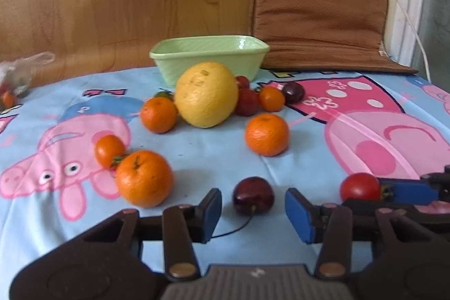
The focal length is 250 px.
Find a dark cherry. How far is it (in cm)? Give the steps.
Pixel: (253, 195)
Endpoints: (232, 199), (273, 192)
Size in pixels = √((273 - 232)² + (199 - 192)²) = 42 px
Actual size ≈ 2.6 cm
Depth = focal length · actual size / size in pixels = 250 · 2.6 / 42 = 15.5 cm
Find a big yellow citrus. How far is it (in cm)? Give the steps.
Pixel: (206, 93)
Endpoints: (177, 109), (236, 80)
Size in pixels = √((236 - 177)² + (109 - 80)²) = 66 px
Actual size ≈ 6.4 cm
Depth = focal length · actual size / size in pixels = 250 · 6.4 / 66 = 24.2 cm
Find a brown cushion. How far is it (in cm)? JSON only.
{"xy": [321, 17], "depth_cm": 53.5}
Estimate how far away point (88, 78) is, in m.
0.397
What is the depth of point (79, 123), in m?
0.254
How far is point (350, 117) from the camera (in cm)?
28.6
